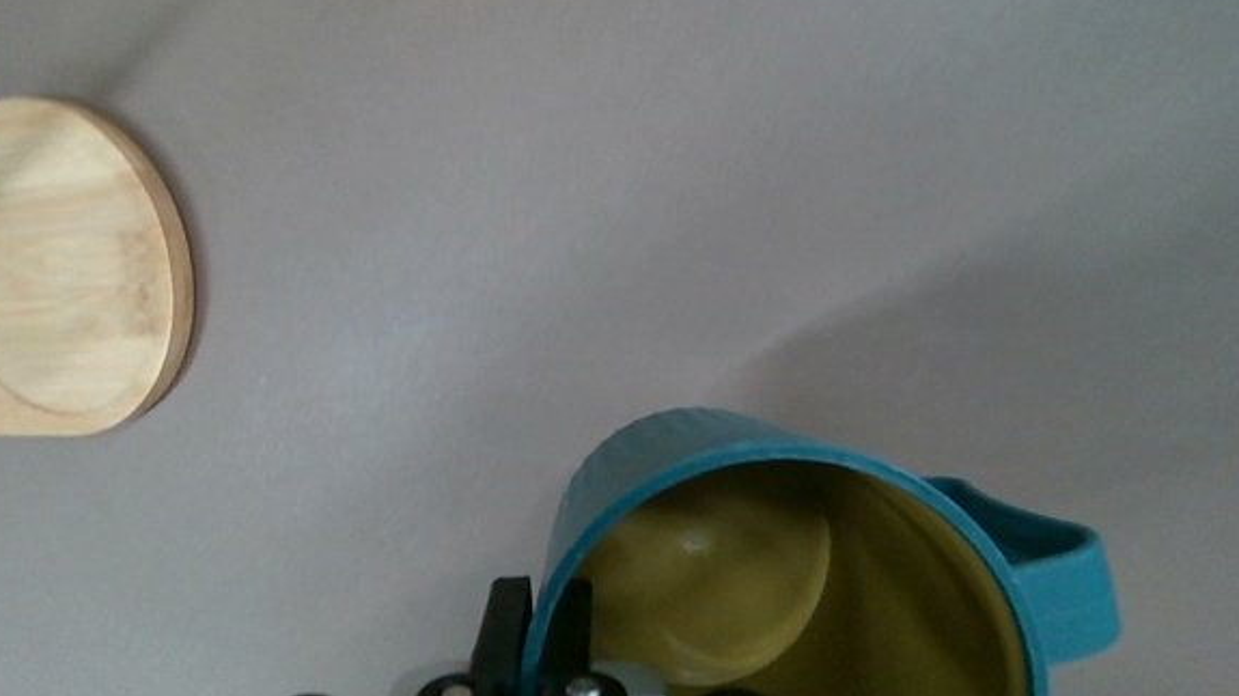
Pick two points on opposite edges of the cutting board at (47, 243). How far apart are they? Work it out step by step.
Real size ~ 13.8 cm
Opposite edges: (47, 102), (47, 434)
Size in the image = 434 - 102 = 332 px
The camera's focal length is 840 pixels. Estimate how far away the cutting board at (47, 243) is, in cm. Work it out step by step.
Distance = focal length * real size / size in the image = 840 * 13.8 / 332 = 34.9 cm
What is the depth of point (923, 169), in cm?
24.3
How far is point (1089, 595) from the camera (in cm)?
16.0
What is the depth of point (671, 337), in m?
0.276
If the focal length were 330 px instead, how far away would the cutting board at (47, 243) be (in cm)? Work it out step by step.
Distance = focal length * real size / size in the image = 330 * 13.8 / 332 = 13.7 cm
